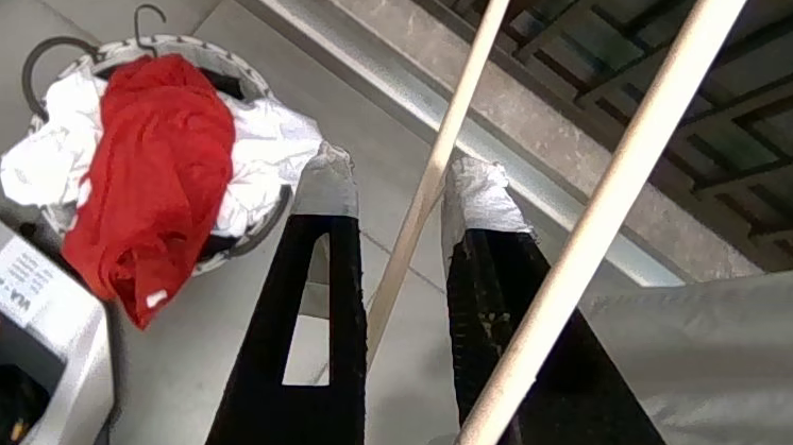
To be placed on the red garment seen at (161, 171), does the laundry basket seen at (226, 70) have to go down or up in the frame?
down
Is the width of the red garment seen at (161, 171) larger than 3.9 inches?
Yes.
